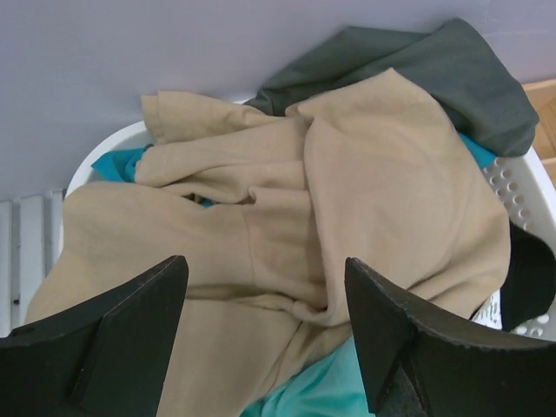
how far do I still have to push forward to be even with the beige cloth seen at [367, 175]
70mm

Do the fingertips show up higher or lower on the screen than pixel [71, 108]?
lower

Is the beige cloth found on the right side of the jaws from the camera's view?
yep

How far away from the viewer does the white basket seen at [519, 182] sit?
266mm

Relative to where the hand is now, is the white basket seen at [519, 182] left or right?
right

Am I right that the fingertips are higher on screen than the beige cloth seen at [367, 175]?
nope

